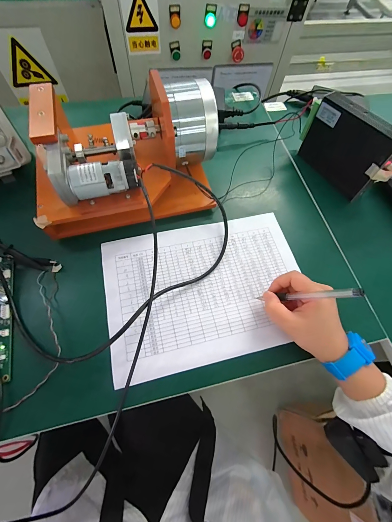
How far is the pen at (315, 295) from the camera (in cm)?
28.6
